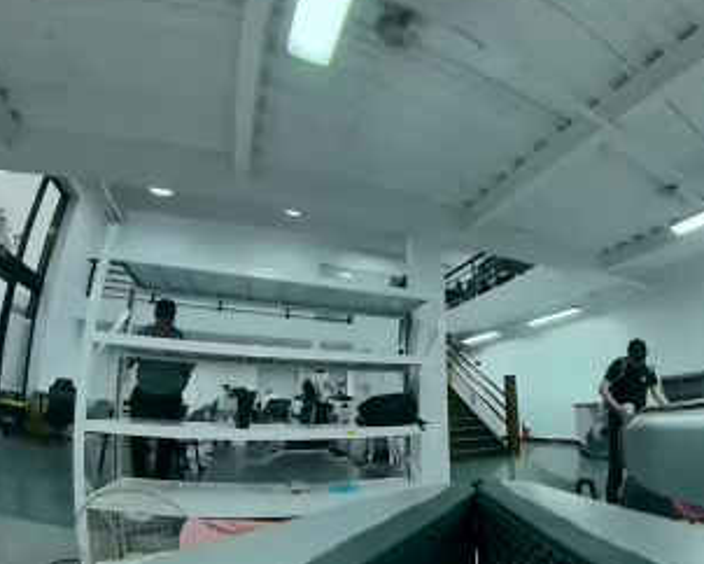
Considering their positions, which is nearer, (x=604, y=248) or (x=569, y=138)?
(x=569, y=138)

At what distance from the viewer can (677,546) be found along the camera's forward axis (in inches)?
1.56

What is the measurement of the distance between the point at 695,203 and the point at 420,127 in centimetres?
271.8

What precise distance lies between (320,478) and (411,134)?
241.4 centimetres

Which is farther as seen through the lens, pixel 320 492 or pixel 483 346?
pixel 483 346

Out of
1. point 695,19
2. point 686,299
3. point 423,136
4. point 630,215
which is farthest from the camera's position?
point 686,299

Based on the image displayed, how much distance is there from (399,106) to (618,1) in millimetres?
1380

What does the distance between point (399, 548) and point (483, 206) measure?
3.127m

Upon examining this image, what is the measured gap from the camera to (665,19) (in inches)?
42.21

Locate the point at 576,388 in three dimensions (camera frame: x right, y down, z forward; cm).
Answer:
(316.6, 156.5, 422.1)

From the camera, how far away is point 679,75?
1151mm

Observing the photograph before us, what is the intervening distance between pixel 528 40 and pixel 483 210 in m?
1.584

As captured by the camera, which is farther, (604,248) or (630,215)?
(604,248)

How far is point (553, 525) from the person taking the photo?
6.3cm

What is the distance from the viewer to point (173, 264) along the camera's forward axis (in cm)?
198.0

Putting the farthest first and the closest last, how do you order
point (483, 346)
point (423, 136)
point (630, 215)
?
point (483, 346), point (630, 215), point (423, 136)

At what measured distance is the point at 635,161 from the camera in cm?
206.3

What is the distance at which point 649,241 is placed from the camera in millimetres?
2962

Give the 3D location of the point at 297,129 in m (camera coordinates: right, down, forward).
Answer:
(-0.415, -1.050, 2.470)

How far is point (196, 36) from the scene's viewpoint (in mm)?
1791

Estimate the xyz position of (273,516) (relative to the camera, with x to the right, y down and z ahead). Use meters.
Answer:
(-0.449, 1.125, 1.604)

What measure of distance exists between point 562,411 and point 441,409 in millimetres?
3312

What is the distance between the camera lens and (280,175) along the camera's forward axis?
2906 millimetres
